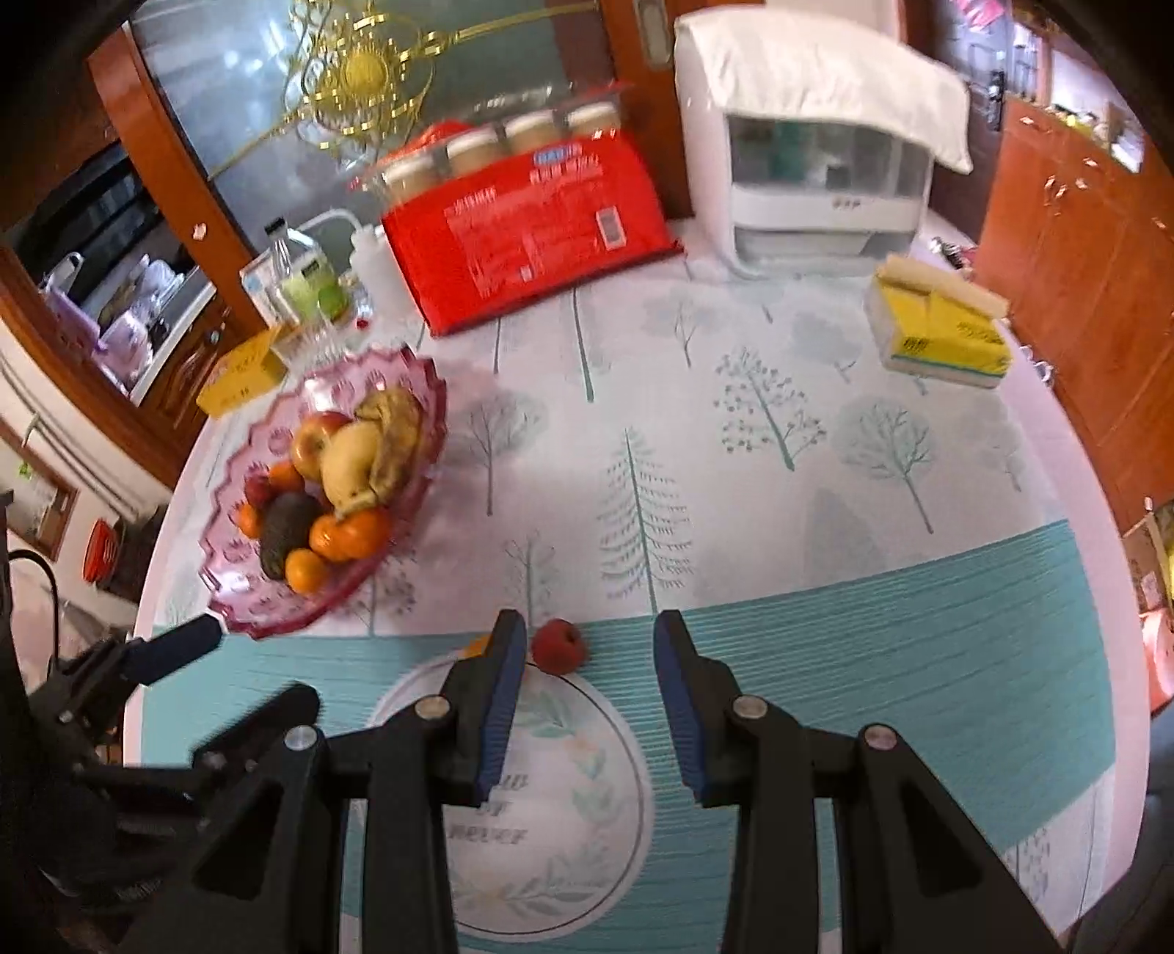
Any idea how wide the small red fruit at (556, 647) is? 3.2 cm.
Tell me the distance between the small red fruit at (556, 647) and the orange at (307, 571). 19.9 cm.
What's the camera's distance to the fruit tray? 27.7 cm.
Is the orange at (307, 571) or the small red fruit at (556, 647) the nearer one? The small red fruit.
